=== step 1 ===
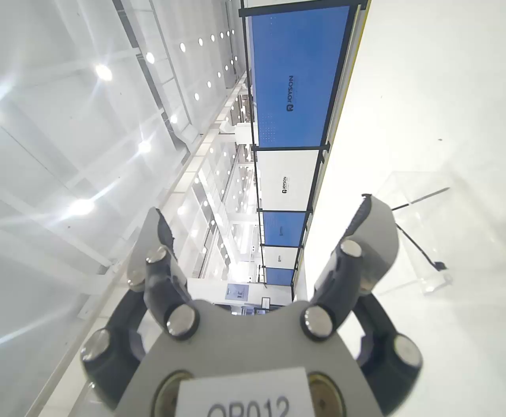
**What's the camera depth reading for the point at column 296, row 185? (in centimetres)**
255.2 cm

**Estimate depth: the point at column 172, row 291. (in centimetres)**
6.9 cm

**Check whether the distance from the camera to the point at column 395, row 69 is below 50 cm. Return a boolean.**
true

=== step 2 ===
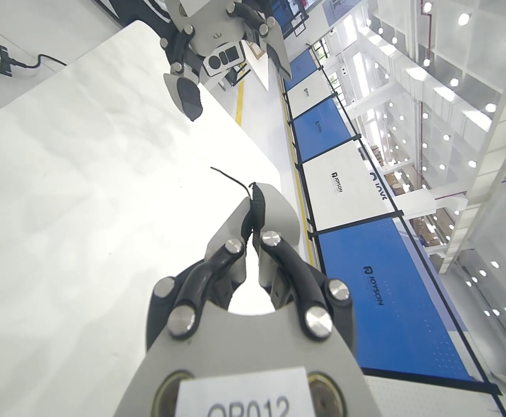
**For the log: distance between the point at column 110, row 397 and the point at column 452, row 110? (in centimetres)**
460.9 cm

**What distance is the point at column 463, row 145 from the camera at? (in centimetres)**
325.4 cm

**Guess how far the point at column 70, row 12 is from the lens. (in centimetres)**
91.8 cm

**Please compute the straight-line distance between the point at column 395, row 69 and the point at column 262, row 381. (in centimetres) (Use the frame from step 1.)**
31.2 cm

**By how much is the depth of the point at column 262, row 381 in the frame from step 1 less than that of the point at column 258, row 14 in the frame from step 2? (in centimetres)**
11.7 cm

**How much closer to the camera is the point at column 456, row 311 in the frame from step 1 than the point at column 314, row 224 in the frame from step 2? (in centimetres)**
211.4 cm

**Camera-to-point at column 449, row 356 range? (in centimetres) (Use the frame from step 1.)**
14.8 cm

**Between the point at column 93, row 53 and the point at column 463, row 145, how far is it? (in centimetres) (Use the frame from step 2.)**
499.2 cm

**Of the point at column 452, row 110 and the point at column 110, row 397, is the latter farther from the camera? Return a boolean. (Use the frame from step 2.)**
false

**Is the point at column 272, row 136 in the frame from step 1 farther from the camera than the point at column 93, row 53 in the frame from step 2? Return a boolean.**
true

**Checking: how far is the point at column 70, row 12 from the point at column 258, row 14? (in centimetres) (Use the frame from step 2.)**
152.0 cm

